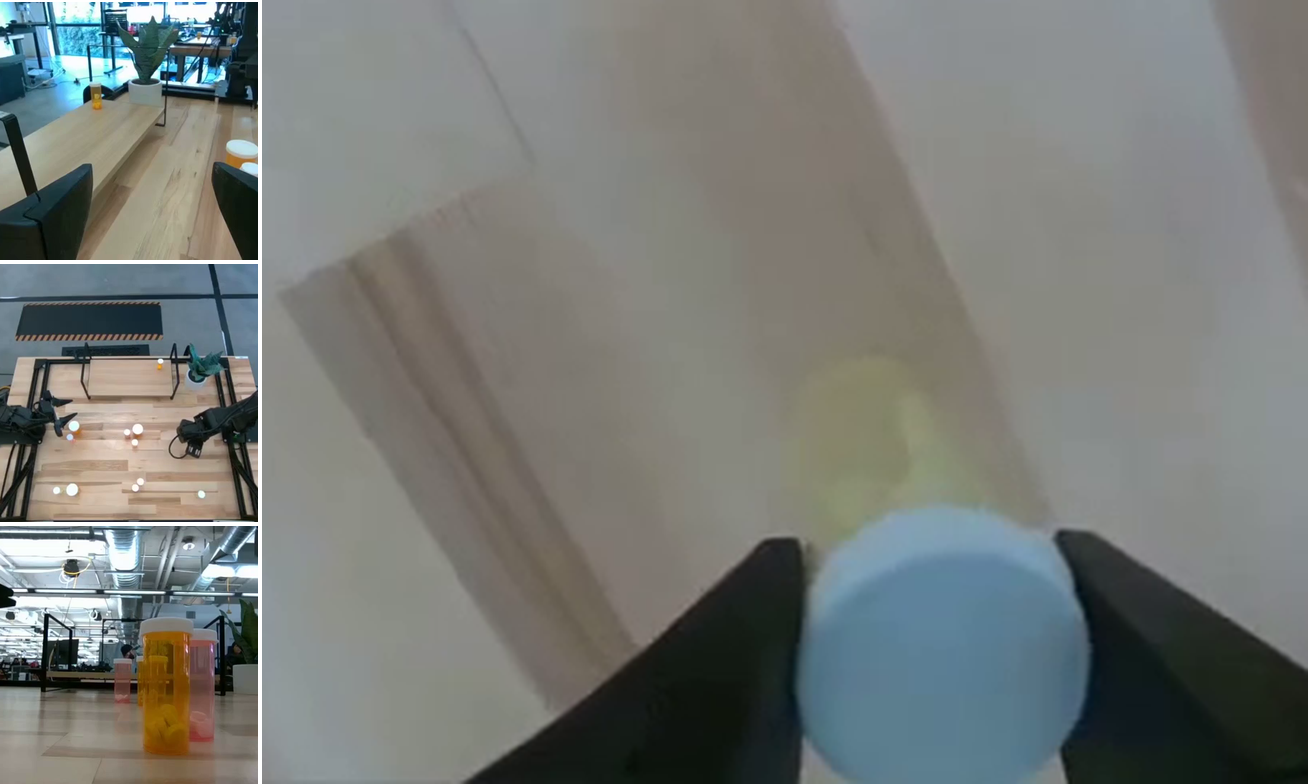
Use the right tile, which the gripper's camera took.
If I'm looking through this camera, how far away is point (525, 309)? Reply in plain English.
That's 14.8 centimeters.
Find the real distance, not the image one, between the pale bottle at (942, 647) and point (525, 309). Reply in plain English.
It's about 8.7 centimeters.
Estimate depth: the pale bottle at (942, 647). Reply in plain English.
That's 8.5 centimeters.
